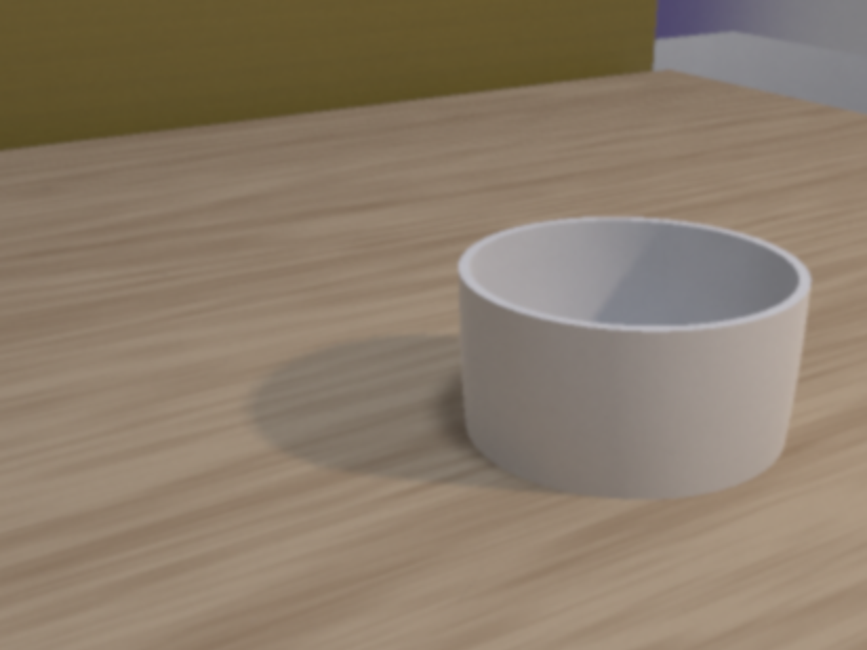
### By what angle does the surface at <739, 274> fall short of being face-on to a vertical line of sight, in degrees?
89

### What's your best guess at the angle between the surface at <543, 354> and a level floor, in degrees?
89

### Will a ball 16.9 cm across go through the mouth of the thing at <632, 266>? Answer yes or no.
no

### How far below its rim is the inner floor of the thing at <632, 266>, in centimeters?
4.9

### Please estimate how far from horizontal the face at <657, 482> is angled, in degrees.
85

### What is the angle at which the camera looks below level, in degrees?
21

